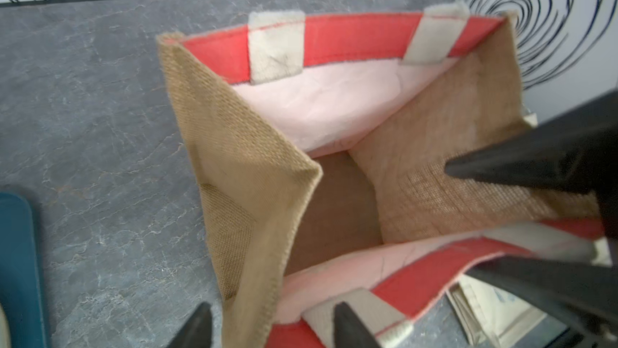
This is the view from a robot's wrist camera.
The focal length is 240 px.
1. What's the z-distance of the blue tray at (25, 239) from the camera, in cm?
27.4
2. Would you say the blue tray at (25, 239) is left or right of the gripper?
left
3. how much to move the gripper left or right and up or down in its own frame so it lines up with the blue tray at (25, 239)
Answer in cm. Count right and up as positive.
[-28.3, -10.0]
